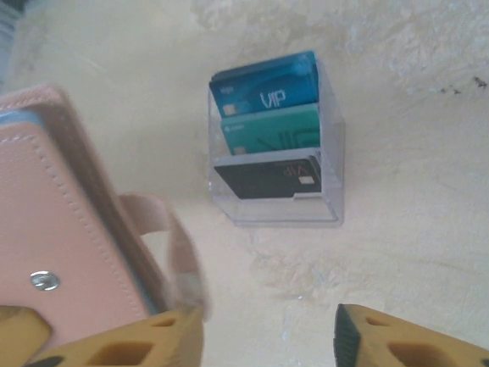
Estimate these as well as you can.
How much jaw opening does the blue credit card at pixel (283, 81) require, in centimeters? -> Roughly 3.6 cm.
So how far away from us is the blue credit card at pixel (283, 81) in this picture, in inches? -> Roughly 10.1 in.
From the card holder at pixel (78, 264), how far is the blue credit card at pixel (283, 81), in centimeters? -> Roughly 20.1 cm.
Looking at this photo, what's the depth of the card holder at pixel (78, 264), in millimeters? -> Roughly 108 mm.
